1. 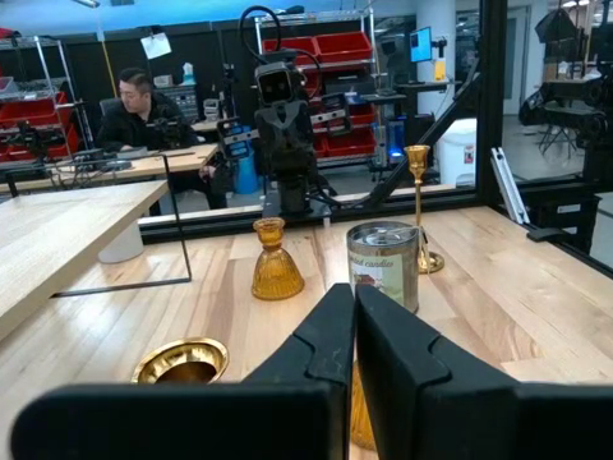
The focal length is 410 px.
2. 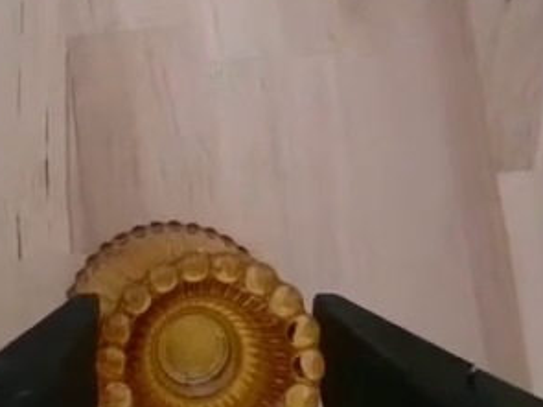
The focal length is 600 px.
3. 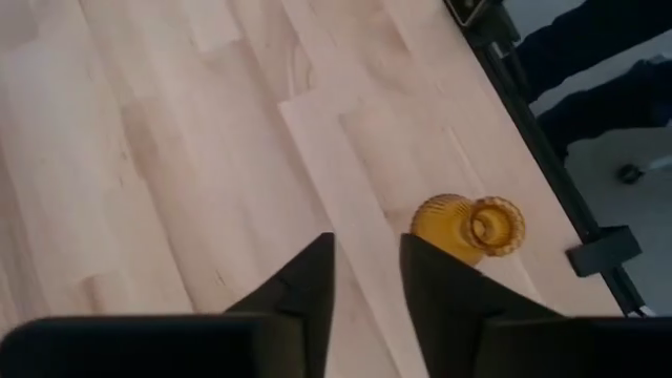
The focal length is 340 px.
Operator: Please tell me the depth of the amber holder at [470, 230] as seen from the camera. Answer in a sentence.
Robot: Along the camera's viewing axis, the amber holder at [470, 230] is 22.3cm out.
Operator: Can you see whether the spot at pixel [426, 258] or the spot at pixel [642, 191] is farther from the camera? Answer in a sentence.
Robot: Between the spot at pixel [426, 258] and the spot at pixel [642, 191], the greater distance from the camera belongs to the spot at pixel [642, 191].
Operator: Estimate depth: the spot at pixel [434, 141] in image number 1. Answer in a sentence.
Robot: The depth of the spot at pixel [434, 141] in image number 1 is 73.0cm.
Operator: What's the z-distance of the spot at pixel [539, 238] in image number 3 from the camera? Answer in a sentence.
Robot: Seen from the camera, the spot at pixel [539, 238] in image number 3 lies at a depth of 30.4cm.
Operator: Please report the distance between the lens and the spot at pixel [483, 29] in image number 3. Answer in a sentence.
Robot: The estimated depth of the spot at pixel [483, 29] in image number 3 from the camera is 31.6cm.
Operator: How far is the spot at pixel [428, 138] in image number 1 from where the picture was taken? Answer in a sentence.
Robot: The spot at pixel [428, 138] in image number 1 appears at a camera distance of 72.7cm.
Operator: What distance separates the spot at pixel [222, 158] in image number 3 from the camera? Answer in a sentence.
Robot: The image puts the spot at pixel [222, 158] in image number 3 at a depth of 31.4cm.
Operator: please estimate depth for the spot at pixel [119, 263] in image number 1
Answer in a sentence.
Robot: Judging by eye, the spot at pixel [119, 263] in image number 1 is 67.7cm from the camera.
